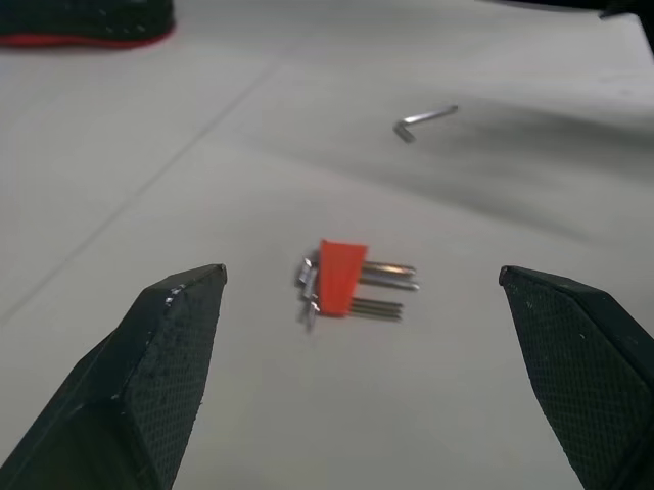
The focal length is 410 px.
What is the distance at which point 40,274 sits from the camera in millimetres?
232

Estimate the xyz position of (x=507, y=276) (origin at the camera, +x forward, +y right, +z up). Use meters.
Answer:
(0.100, 0.044, -0.007)

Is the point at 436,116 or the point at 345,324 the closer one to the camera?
the point at 345,324

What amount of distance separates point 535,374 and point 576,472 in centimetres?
2.0

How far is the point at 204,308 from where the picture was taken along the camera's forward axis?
87 millimetres

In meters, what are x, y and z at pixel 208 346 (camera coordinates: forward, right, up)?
(0.089, -0.026, -0.022)

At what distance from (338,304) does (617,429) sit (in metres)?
0.160

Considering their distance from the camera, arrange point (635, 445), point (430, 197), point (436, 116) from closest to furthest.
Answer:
point (635, 445), point (430, 197), point (436, 116)

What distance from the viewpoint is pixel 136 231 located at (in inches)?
10.11

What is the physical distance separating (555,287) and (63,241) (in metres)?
0.269

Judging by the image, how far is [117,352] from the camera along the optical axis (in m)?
0.062

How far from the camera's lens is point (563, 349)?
76mm

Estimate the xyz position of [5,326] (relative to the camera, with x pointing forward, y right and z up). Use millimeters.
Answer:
(209, -168, -41)

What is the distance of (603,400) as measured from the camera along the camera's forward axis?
6.6cm

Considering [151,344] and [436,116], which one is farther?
[436,116]

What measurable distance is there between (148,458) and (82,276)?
0.206m

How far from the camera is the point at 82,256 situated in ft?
0.791

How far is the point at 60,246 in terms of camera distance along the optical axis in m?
0.246

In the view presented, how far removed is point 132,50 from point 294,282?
0.382m

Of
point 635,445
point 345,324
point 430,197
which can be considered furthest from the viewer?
point 430,197

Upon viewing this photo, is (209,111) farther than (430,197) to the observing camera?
Yes

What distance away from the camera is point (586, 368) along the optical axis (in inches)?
2.75

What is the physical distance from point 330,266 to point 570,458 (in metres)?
0.167
